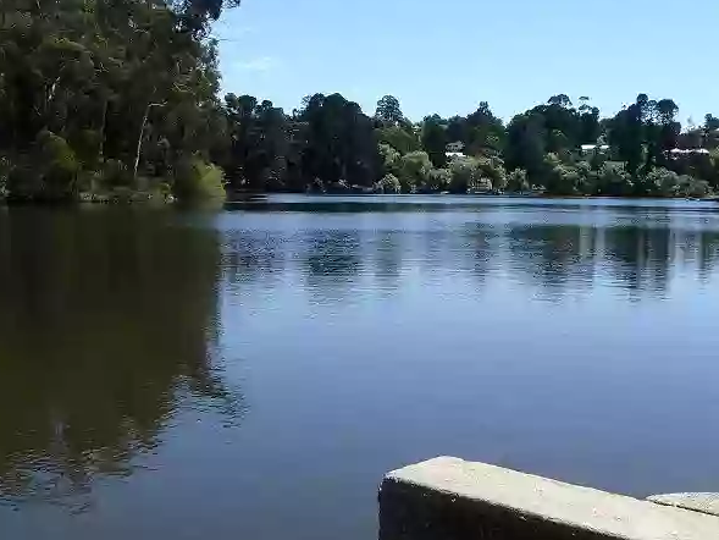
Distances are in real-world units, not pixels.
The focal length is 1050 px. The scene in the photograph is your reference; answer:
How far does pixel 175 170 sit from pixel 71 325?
6450cm

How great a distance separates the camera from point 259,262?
2749cm

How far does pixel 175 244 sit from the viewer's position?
3341cm

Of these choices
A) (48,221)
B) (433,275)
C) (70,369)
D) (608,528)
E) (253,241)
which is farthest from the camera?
(48,221)

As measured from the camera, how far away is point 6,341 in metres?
14.6

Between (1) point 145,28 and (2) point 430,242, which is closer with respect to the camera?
(2) point 430,242

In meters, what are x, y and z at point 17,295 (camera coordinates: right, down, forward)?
(-6.30, 0.47, 19.85)

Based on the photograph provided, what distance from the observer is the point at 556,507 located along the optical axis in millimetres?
4406

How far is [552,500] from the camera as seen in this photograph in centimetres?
450

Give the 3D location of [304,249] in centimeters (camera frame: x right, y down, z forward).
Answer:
(-167, -61, 3248)

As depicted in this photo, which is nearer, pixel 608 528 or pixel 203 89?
pixel 608 528

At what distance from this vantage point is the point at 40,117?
229 ft

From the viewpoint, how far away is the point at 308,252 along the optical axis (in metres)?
31.4

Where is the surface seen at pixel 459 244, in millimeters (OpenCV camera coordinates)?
(3454, -860, 36068)

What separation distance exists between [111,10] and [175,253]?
49.5 meters

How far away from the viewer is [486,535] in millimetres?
4525

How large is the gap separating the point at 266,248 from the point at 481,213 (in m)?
42.3

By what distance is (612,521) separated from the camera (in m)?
4.24

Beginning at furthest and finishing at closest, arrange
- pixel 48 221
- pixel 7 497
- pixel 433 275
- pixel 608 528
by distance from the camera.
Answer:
1. pixel 48 221
2. pixel 433 275
3. pixel 7 497
4. pixel 608 528

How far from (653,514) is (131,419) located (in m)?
6.68

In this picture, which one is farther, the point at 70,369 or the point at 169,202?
the point at 169,202

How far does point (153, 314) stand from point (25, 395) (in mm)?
5990

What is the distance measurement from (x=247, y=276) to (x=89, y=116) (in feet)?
174
